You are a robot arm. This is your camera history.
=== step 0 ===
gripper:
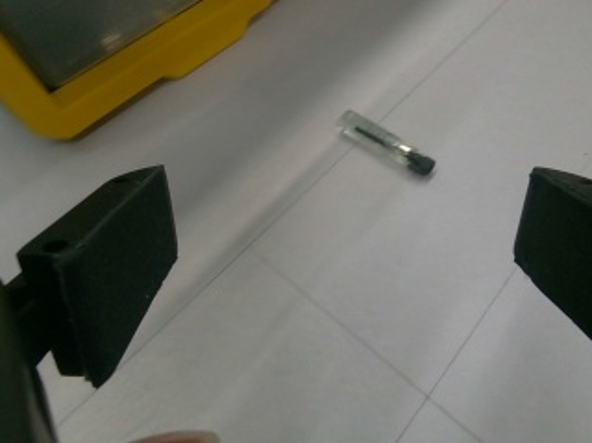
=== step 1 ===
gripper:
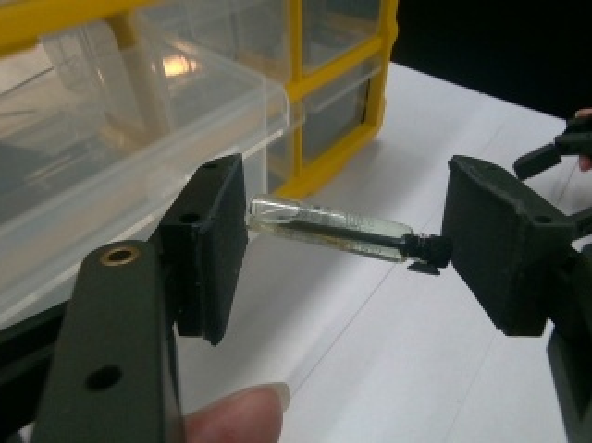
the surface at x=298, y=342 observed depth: 28.9 centimetres
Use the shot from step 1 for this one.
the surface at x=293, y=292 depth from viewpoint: 31.8 centimetres
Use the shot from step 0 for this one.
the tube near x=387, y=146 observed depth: 19.4 centimetres
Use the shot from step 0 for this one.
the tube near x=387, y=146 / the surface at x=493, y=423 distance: 12.5 centimetres
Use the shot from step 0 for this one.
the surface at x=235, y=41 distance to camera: 24.8 centimetres
